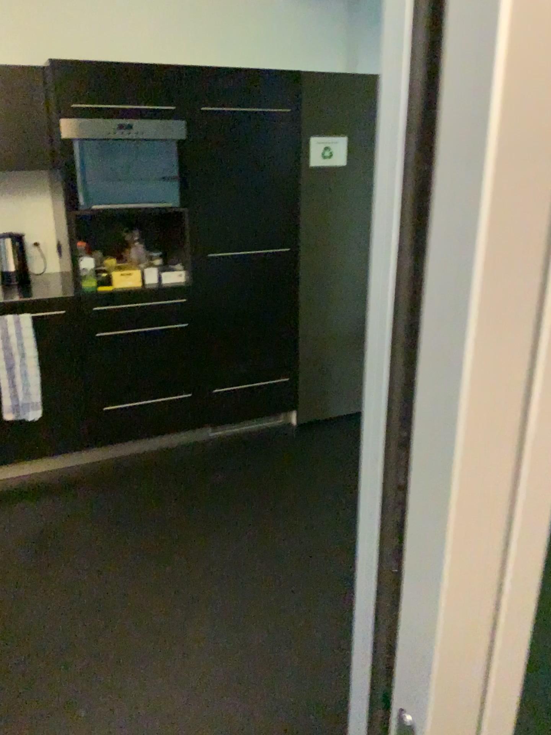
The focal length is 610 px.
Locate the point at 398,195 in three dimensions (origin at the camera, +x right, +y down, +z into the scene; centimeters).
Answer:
(7, -10, 36)

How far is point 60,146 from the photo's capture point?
2.71m

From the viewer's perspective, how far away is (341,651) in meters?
1.97

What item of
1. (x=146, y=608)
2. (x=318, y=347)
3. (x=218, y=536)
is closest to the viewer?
(x=146, y=608)

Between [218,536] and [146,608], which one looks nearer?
[146,608]

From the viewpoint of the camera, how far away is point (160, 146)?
9.23 ft

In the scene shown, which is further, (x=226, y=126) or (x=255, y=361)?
(x=255, y=361)

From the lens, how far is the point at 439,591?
406mm

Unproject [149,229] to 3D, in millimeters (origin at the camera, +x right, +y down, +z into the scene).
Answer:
(-693, -719, 3391)

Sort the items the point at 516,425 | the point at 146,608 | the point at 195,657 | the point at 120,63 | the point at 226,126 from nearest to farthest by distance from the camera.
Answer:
the point at 516,425
the point at 195,657
the point at 146,608
the point at 120,63
the point at 226,126

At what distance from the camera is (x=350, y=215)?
3.32 metres

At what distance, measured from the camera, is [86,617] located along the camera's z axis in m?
2.11

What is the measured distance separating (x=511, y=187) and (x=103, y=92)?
107 inches

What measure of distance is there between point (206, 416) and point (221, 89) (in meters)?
1.64

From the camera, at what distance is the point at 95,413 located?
306 cm

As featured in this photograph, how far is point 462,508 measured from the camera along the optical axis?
15.1 inches

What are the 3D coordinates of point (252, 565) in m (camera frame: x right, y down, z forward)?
(-0.08, 0.80, 2.38)

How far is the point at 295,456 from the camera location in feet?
10.7

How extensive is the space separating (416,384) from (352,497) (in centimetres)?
251

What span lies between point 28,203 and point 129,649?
2.28 meters

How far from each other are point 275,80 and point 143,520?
6.98 feet

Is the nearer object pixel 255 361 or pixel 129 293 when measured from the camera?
pixel 129 293

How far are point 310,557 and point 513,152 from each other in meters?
2.29
